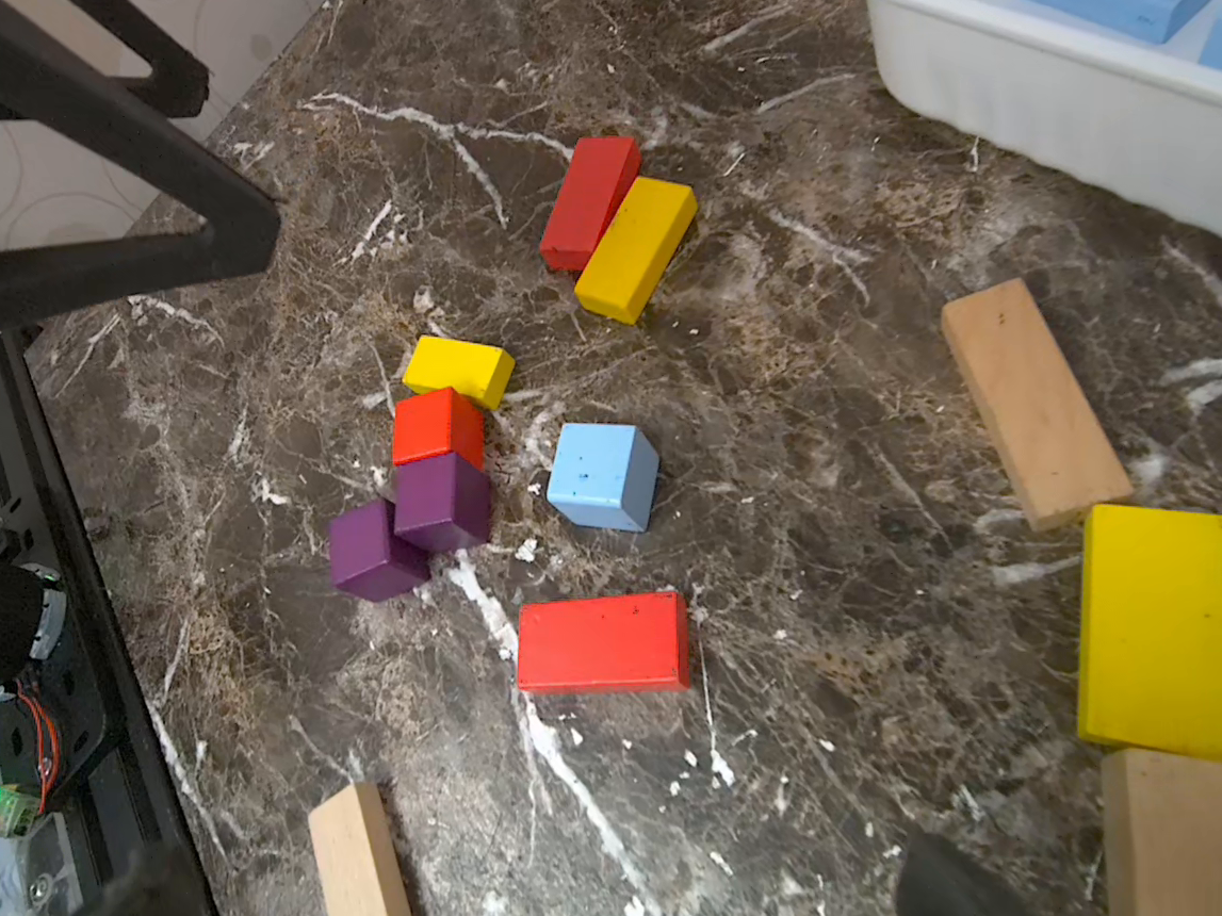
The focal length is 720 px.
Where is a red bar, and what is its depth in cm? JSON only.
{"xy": [595, 645], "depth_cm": 25.2}
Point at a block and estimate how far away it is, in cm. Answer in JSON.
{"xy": [1063, 468], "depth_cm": 21.0}
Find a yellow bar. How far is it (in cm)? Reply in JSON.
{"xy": [616, 285], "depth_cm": 30.7}
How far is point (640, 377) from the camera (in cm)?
30.2
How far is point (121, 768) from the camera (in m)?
0.348
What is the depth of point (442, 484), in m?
0.289
